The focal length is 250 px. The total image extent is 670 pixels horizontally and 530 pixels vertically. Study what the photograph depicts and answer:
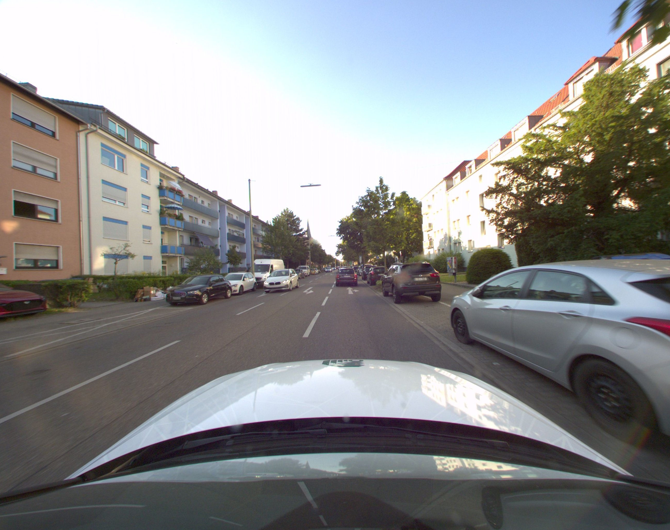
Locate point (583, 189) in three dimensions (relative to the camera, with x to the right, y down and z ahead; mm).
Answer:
(8927, -2664, 8832)

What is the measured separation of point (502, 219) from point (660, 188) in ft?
18.0

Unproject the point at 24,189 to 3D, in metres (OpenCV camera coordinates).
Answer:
(-18.25, -4.39, 15.16)

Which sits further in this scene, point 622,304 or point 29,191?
point 29,191

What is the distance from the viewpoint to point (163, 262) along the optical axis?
28558 millimetres

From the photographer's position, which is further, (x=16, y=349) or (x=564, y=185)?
(x=564, y=185)

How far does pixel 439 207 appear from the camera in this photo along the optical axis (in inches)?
1388

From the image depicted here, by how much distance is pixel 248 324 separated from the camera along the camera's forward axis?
6.77 metres

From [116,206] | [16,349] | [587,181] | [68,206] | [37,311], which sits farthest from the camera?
[116,206]

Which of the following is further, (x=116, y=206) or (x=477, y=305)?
(x=116, y=206)

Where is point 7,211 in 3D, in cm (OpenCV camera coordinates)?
(-1818, -293, 1434)

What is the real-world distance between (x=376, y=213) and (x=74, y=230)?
2078 cm

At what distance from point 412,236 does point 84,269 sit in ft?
135

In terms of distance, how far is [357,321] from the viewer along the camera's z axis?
6953 mm

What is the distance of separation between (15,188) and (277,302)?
1715cm

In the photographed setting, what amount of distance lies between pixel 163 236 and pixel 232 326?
27.1 m

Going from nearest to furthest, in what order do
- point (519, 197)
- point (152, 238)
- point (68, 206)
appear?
point (519, 197) < point (68, 206) < point (152, 238)

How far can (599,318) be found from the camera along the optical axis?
2.19m

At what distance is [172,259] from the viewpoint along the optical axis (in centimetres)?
2854

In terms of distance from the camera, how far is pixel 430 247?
38.3 metres

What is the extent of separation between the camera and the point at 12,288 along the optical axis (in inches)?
379

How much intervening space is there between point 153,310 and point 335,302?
764 cm

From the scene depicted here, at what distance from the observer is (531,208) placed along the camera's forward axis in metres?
10.1
